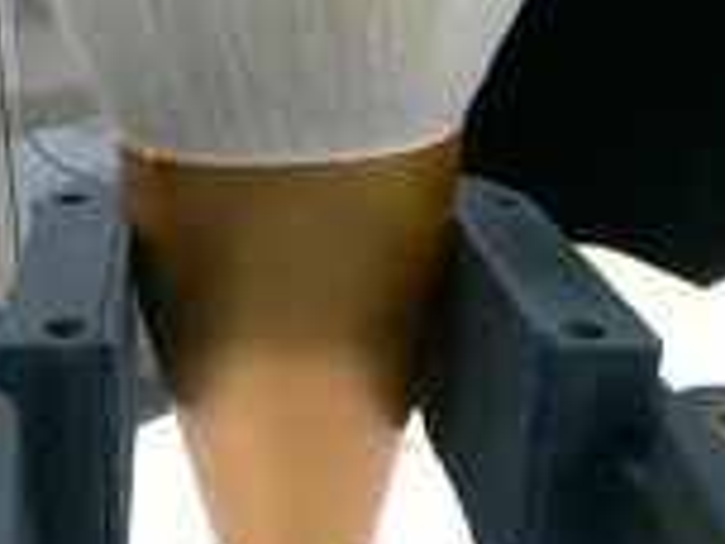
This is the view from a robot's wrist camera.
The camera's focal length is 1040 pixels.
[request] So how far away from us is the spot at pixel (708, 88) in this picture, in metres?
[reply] Around 1.274 m.
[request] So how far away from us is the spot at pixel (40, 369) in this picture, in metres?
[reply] Around 0.070 m.
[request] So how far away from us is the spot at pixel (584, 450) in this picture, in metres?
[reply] Around 0.079 m.
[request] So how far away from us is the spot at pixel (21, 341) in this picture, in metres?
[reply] Around 0.070 m.
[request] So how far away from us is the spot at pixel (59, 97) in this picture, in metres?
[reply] Around 1.623 m.
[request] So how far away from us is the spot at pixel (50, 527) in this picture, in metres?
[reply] Around 0.075 m.
